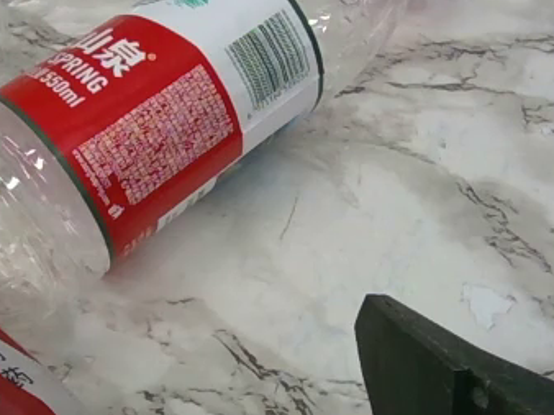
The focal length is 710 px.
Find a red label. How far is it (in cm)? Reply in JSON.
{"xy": [122, 100], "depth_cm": 19.4}
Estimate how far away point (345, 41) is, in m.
0.274
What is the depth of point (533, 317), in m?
0.224
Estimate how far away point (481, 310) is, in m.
0.226
